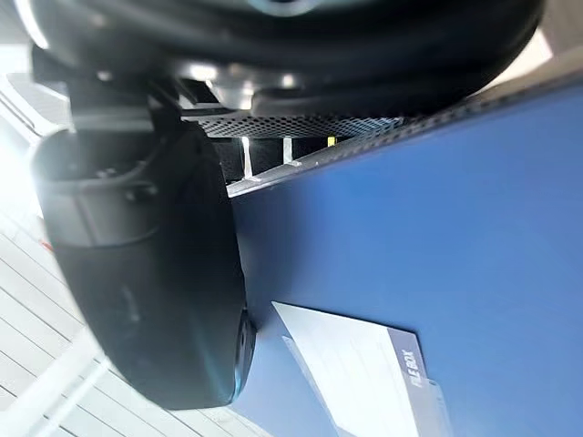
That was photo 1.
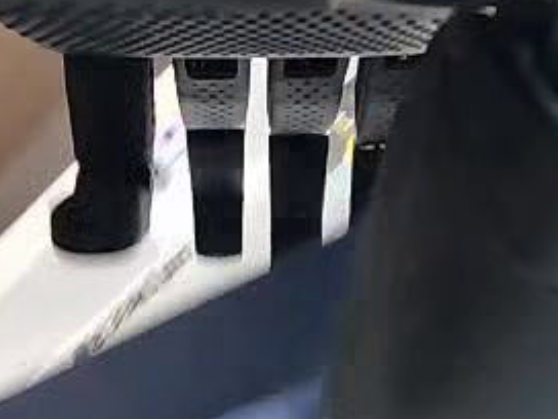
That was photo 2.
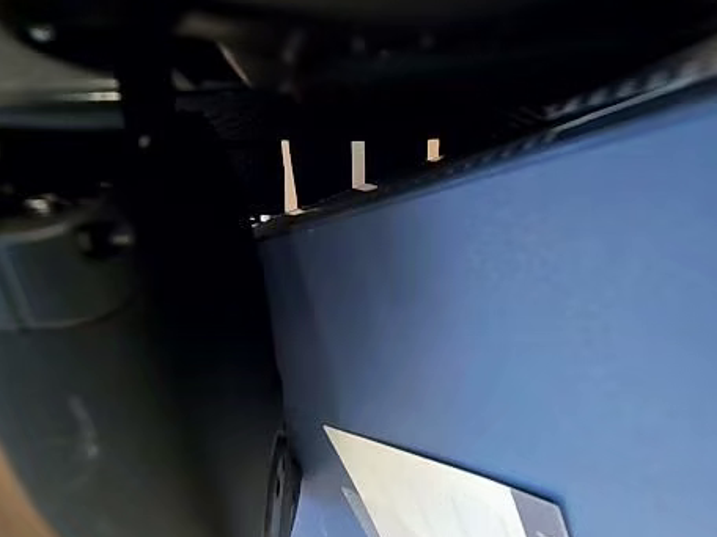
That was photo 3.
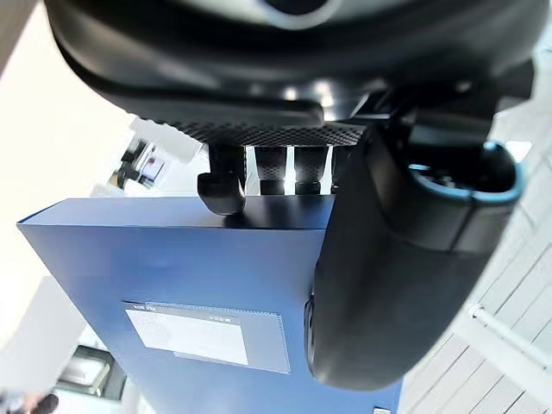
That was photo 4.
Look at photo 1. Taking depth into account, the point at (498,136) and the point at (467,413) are 8.3 cm apart.
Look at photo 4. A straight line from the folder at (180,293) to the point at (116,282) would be 4.1 cm long.
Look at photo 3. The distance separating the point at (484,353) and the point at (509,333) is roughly 0.5 cm.
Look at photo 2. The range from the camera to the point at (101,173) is 13.5 cm.
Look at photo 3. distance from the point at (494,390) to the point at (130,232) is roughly 5.0 cm
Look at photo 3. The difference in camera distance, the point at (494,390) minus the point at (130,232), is 2.0 cm.
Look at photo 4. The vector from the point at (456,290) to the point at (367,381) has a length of 4.1 cm.
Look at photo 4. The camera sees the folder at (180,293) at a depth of 15.5 cm.
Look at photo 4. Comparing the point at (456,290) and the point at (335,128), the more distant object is the point at (335,128).
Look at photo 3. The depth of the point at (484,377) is 6.7 cm.
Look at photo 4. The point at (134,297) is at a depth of 16.8 cm.
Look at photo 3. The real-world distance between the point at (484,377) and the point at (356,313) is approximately 2.1 cm.
